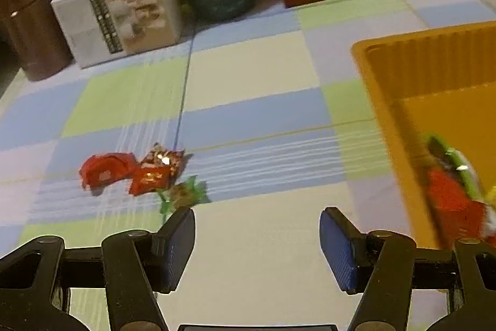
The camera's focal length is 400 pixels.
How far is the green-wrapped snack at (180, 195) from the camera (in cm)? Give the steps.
Real span ≈ 4.7 cm
Edge pixels: (161, 203), (205, 186)
Span in the image = sqrt((205 - 161)^2 + (203 - 186)^2) = 47 px
Depth = focal length * real span / span in the image = 400 * 4.7 / 47 = 40.0 cm
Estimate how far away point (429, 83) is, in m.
0.404
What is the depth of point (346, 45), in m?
0.524
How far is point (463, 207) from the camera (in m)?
0.233
